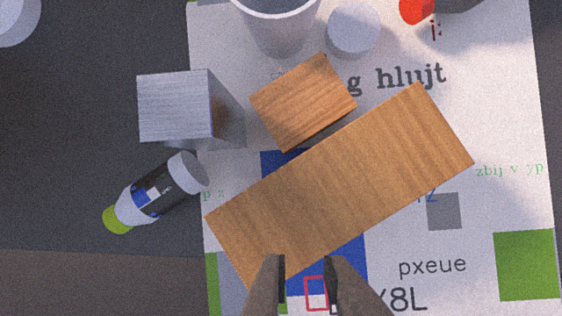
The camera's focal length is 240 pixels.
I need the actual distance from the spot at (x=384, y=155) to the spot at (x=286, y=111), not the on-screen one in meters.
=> Roughly 0.089 m
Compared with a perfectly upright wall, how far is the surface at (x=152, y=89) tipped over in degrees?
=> Roughly 90°
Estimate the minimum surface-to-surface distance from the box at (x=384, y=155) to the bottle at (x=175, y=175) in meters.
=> Roughly 0.027 m
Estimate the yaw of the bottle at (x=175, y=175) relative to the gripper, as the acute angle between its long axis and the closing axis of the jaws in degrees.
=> Roughly 34°
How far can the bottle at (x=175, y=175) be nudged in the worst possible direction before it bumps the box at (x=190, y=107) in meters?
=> Roughly 0.011 m
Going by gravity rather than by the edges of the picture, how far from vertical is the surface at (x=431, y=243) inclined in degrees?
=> Roughly 90°
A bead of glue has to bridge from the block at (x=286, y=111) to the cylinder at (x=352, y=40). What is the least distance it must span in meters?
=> Roughly 0.025 m
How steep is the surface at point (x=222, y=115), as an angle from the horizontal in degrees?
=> Roughly 90°
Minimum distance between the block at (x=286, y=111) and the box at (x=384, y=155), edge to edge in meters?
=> Roughly 0.009 m
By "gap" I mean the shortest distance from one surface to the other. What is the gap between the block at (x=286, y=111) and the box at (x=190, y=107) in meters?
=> Roughly 0.012 m
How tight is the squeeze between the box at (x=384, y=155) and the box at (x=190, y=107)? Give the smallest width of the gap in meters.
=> Roughly 0.038 m
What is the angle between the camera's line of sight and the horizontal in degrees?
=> Roughly 87°
